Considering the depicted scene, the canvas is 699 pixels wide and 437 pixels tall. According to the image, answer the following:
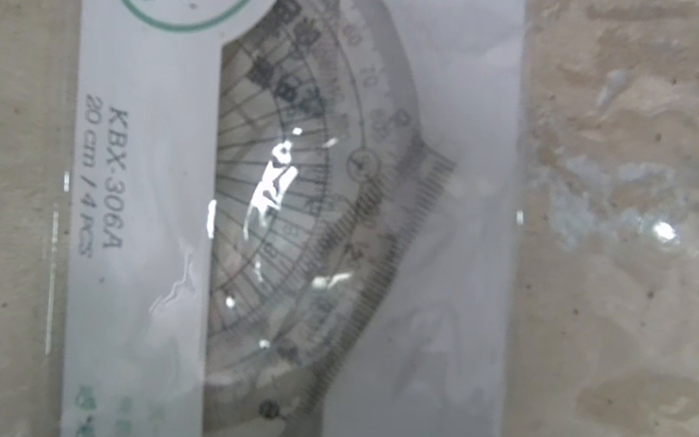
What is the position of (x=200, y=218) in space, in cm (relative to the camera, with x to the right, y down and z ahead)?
(-2.6, 0.0, 8.5)

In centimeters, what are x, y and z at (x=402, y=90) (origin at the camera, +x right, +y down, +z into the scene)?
(0.9, -2.2, 9.5)

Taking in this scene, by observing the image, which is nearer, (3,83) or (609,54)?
(3,83)

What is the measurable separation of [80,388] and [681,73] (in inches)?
4.95

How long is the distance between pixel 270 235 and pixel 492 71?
5.1 cm

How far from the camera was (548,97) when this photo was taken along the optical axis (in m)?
0.104

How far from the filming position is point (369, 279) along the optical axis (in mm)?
92

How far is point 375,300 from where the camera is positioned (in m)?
0.092

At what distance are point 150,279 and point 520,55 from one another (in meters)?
0.078

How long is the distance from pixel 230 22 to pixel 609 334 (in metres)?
0.091

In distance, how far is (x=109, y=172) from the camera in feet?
0.272

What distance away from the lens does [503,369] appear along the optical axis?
0.101 meters

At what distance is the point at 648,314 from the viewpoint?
0.354ft

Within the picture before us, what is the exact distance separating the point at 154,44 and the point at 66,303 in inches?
1.72

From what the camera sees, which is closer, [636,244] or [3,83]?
[3,83]

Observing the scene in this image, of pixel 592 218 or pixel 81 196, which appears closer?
pixel 81 196

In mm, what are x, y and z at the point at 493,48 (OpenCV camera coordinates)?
(26, -30, 99)

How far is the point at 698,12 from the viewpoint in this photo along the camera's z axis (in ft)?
0.358

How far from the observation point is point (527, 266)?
103 mm

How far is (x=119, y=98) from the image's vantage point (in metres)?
0.083
